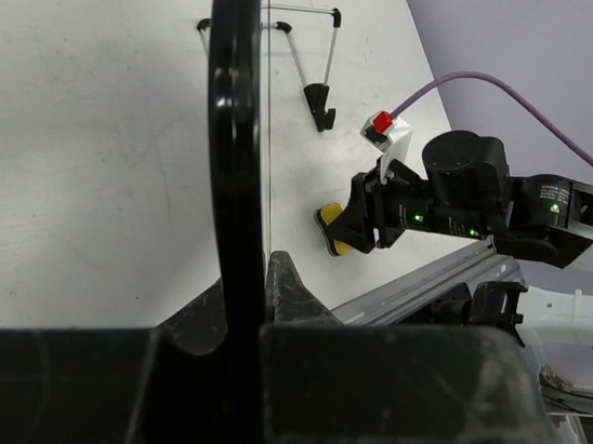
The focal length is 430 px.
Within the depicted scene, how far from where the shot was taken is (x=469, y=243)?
0.804 meters

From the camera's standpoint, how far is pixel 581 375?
82.6 cm

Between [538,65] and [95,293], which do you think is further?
[538,65]

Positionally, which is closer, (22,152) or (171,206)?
(22,152)

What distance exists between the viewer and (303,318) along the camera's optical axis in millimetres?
87

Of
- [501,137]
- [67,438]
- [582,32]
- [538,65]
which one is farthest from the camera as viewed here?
[501,137]

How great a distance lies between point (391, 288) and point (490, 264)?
0.946 feet

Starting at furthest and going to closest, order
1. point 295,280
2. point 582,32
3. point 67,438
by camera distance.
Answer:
point 582,32 > point 295,280 > point 67,438

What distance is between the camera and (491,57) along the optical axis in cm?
80.6

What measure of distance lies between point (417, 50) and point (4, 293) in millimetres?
799

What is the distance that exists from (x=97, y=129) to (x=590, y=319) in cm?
59.5

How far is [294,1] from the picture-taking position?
663 mm

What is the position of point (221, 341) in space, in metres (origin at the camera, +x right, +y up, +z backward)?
(-0.013, -0.020, -0.072)

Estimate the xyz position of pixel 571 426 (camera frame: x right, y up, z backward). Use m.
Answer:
(0.551, -0.409, -0.871)

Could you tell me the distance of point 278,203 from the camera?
56.4 cm

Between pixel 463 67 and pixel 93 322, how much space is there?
802 millimetres

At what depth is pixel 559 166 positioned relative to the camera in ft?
2.504

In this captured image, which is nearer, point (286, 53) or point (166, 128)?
point (166, 128)

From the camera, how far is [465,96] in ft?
2.809

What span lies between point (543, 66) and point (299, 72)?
0.446 m

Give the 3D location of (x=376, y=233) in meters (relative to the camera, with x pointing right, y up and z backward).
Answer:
(0.119, -0.017, -0.645)

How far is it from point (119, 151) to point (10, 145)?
101 mm

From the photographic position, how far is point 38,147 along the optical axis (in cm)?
40.5
